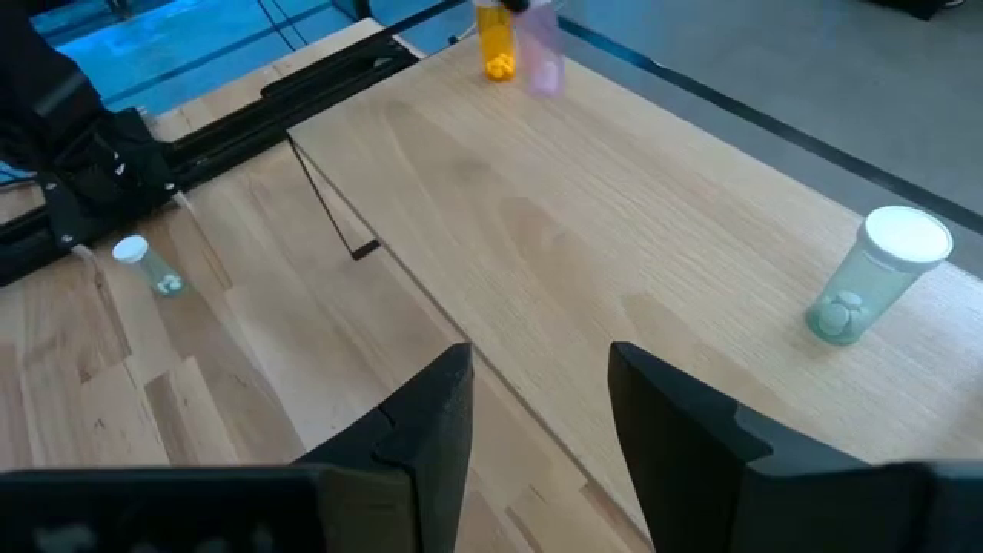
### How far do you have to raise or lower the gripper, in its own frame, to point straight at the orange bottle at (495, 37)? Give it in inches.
3.6in up.

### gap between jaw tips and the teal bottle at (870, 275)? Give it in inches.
5.9in.

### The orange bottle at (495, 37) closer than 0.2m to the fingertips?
No.

